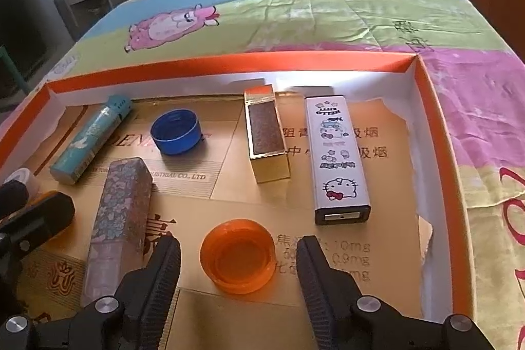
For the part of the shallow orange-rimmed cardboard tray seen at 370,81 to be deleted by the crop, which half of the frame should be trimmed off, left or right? right
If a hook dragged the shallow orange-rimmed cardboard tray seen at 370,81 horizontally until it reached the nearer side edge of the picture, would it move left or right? right
